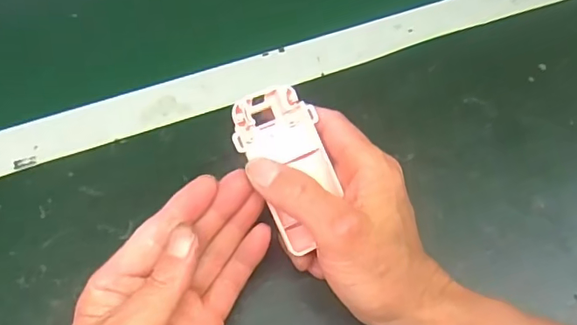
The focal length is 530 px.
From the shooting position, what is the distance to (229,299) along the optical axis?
0.312 meters

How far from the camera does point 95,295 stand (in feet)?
0.912

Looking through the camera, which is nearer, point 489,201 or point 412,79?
point 489,201

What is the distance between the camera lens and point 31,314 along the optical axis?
1.118 ft

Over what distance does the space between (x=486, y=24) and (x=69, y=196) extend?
0.360 m

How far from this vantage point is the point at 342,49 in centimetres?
44.5

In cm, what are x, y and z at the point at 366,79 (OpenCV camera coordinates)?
(6.2, -6.7, 42.6)

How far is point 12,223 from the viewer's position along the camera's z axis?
1.214 ft

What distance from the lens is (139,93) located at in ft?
1.401

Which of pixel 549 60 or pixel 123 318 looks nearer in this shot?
pixel 123 318

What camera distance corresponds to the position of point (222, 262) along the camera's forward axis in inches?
12.19

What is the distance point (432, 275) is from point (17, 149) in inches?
12.12

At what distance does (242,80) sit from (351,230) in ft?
0.648

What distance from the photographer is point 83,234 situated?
0.366m

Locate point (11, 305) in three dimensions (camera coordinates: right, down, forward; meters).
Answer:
(-0.178, 0.092, 0.343)

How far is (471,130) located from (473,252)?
0.094 meters

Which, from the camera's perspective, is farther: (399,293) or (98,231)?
(98,231)

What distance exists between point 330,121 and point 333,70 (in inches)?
5.21

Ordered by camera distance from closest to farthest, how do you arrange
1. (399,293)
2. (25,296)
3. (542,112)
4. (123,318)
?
(123,318) → (399,293) → (25,296) → (542,112)

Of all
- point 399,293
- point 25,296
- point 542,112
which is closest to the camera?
point 399,293

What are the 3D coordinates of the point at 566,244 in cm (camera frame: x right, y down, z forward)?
(18.8, 5.5, 36.1)

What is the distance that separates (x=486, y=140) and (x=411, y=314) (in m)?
0.168

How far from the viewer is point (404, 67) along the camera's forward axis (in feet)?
1.397
